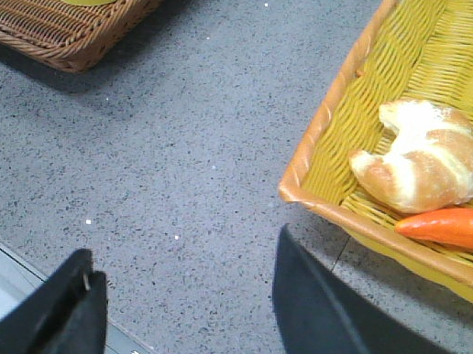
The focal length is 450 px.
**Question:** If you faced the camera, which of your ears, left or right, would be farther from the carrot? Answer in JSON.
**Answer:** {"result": "right"}

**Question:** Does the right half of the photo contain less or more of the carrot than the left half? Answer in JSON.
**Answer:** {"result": "more"}

